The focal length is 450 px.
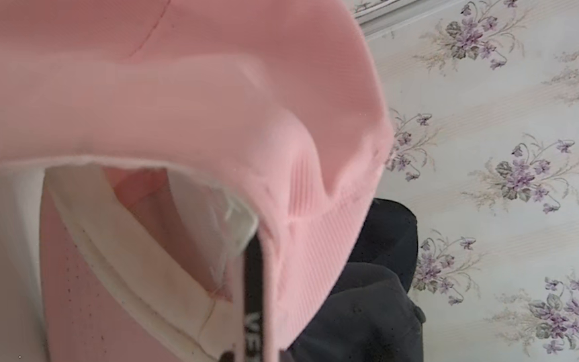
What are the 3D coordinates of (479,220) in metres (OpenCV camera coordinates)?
(0.321, 0.057, 0.815)

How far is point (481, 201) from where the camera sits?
2.654 ft

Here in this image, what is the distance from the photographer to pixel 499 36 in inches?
29.79

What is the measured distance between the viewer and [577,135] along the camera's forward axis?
2.480 feet

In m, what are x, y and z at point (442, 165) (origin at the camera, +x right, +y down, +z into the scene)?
(0.264, -0.030, 0.815)

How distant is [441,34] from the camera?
77.7 centimetres

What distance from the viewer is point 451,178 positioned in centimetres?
81.6

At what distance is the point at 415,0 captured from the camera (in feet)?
2.480

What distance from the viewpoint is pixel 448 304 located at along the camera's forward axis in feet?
2.788

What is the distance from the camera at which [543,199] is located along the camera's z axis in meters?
0.785

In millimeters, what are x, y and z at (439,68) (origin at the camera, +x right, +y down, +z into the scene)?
(257, -186, 788)

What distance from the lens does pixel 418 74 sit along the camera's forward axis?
0.799m

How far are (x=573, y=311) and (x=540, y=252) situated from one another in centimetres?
9.8
